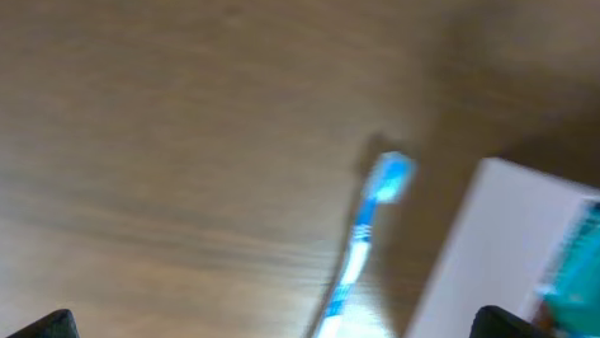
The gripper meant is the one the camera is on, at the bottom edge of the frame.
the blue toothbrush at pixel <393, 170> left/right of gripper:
Right
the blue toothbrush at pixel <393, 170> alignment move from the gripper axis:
83 millimetres to the right / 51 millimetres down
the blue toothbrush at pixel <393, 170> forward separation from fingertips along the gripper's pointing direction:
204 millimetres
